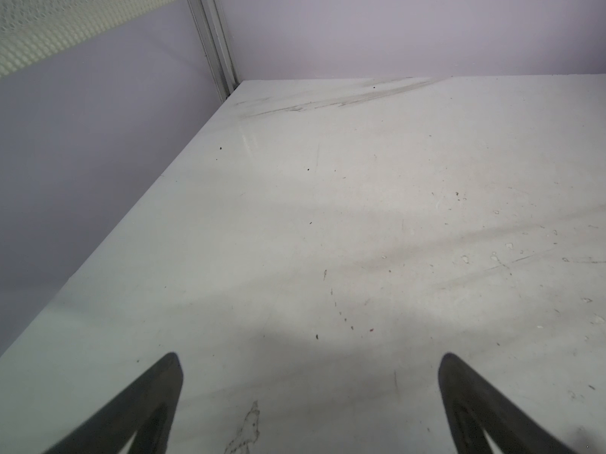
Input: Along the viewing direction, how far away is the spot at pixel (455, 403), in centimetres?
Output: Estimated at 8.4 cm.
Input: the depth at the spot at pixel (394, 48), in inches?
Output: It's roughly 13.9 in from the lens.
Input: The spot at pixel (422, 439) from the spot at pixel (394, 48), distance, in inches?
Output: Close to 16.3 in.
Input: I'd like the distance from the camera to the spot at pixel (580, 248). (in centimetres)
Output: The depth is 16.4 cm.
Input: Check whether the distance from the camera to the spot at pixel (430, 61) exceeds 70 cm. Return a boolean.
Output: false
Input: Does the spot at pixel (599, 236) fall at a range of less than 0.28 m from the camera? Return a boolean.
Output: true
